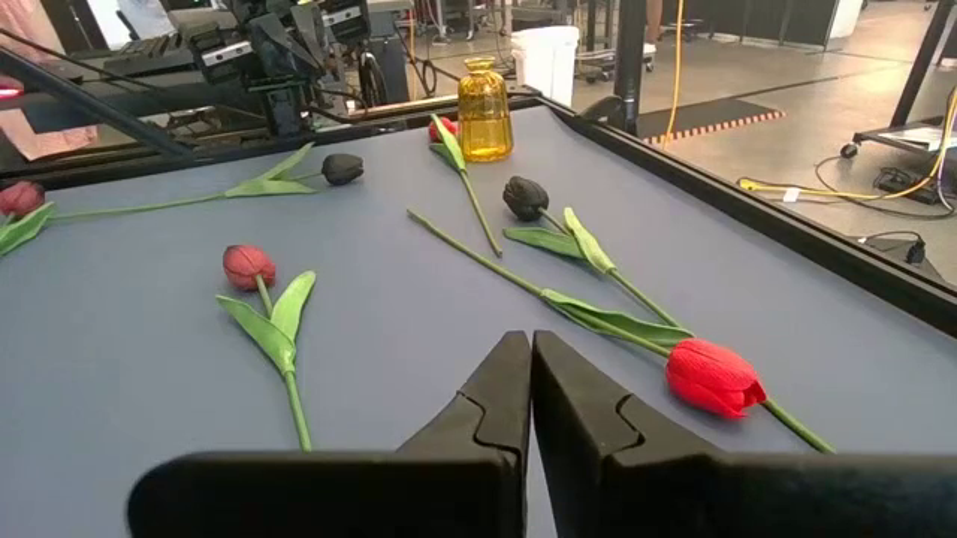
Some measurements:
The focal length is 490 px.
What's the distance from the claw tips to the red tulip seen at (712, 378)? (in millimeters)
Something like 174 mm.
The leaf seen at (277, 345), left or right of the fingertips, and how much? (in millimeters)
Just about 141 mm left.
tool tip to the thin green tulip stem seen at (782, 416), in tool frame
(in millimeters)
Looks like 140 mm right, 98 mm down and 107 mm forward.
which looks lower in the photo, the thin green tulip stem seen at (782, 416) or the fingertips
The thin green tulip stem seen at (782, 416) is lower in the photo.
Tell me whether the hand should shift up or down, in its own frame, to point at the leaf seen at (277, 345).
In the end effector's frame, pointing straight at the leaf seen at (277, 345) requires the gripper to move down.
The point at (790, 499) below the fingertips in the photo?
Yes.
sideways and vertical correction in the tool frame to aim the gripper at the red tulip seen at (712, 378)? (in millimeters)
In the tool frame, pointing the fingers straight at the red tulip seen at (712, 378) calls for a shift of 105 mm right and 81 mm down.
